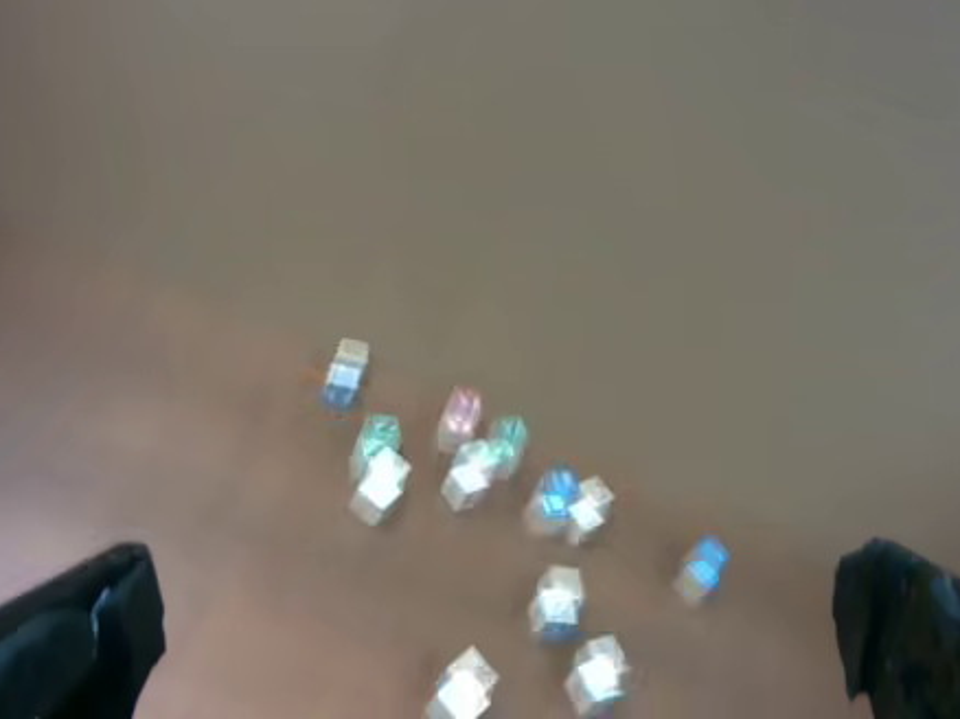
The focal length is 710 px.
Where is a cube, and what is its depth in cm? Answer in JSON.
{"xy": [706, 564], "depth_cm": 70.1}
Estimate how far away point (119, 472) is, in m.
0.555
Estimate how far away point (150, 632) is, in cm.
9.3
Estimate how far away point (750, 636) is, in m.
0.696
